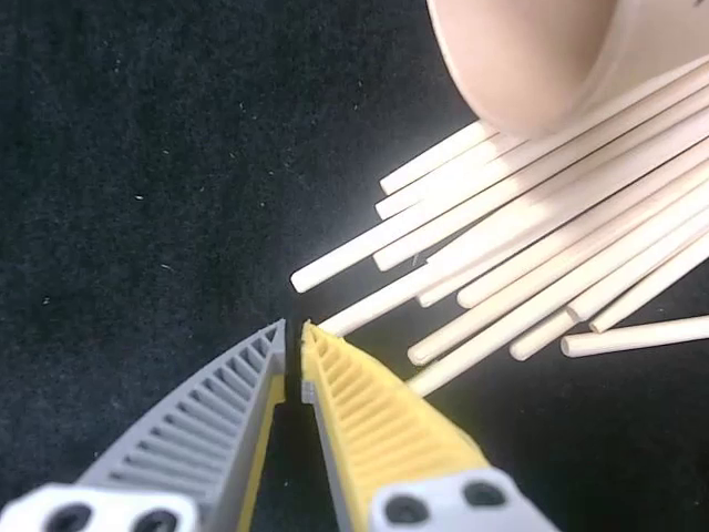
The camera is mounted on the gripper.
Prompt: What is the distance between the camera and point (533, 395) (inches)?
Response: 5.4 in

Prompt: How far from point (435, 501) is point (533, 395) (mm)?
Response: 74 mm

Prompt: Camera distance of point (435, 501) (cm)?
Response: 7.4 cm

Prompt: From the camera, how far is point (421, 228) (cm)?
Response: 13.8 cm

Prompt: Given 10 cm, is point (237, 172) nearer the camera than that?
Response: no

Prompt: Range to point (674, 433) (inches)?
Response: 5.4 in

